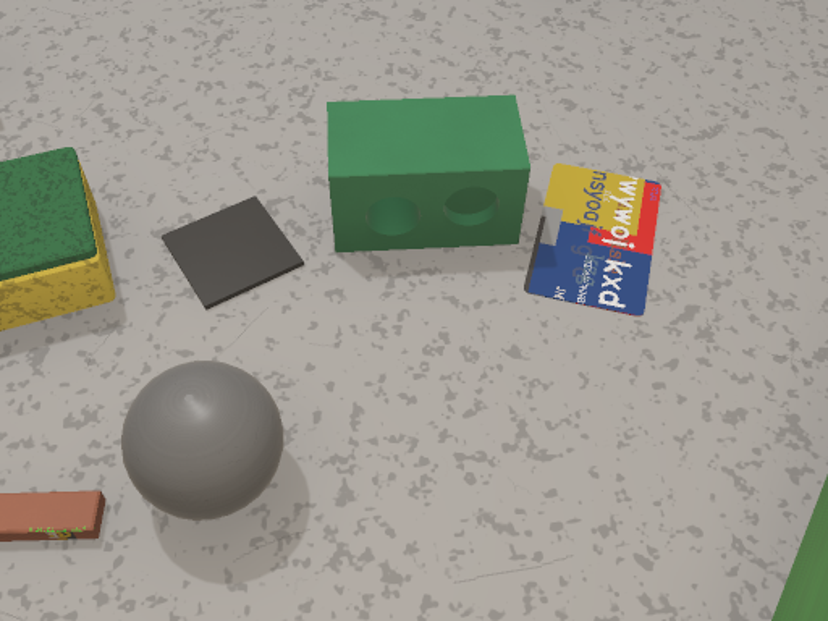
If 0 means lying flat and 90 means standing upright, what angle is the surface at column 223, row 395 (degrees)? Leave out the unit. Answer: 23
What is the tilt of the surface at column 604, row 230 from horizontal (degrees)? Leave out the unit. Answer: 0
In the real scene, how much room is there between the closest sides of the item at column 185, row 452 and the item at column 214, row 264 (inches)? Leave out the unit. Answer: 2.2
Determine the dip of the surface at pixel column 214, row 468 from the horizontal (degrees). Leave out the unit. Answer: 52
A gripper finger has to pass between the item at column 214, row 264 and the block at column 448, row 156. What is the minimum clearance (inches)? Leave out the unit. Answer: 0.6
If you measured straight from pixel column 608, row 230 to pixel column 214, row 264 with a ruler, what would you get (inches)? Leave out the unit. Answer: 7.3
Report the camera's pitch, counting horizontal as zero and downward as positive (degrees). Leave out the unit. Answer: 53
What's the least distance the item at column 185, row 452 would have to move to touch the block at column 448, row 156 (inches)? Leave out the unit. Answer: 3.6
